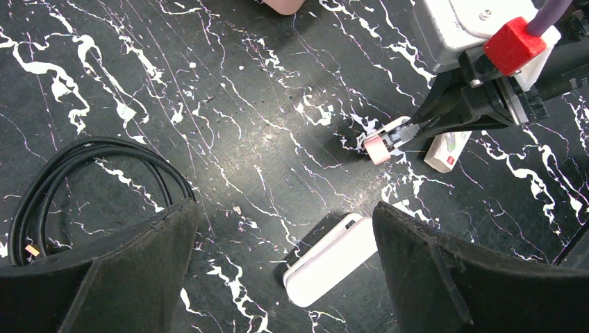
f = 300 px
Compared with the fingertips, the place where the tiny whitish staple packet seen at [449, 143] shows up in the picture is higher.
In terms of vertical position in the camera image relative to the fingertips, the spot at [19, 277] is further down.
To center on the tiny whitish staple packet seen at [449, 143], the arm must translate right.
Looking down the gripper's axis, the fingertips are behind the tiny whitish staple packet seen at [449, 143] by 14.7 cm.
